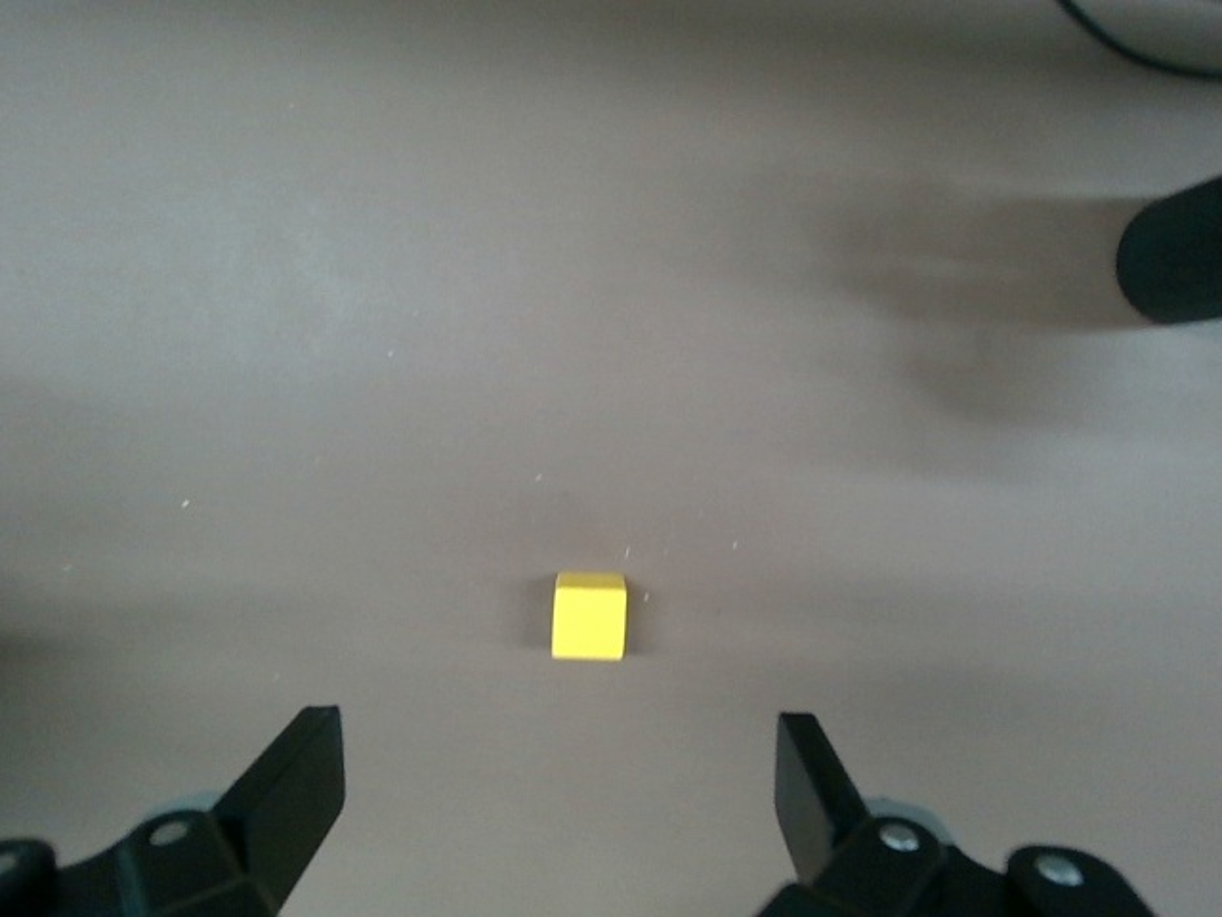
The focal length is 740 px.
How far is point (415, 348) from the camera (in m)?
0.548
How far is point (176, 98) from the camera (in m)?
0.532
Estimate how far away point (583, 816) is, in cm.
57.8
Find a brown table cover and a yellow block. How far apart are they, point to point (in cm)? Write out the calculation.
Brown table cover: at (382, 289), depth ~ 54.4 cm
Yellow block: at (587, 616), depth ~ 51.0 cm
Offset across the image ~ 27.9 cm
Depth offset = 54.4 - 51.0 = 3.4 cm
Straight-line distance = sqrt(offset across the image**2 + depth offset**2) = sqrt(27.9**2 + 3.4**2) = 28.1 cm
